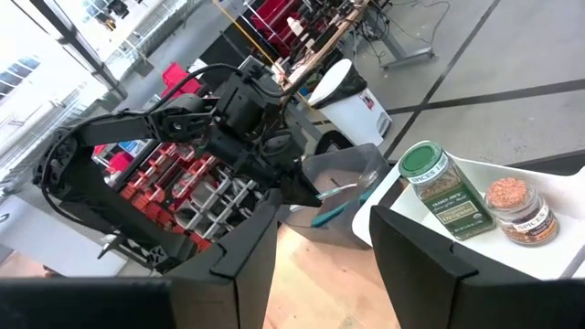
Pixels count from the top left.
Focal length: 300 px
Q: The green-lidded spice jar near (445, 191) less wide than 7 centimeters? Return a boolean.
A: true
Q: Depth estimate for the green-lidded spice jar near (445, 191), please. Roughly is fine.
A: about 11 inches
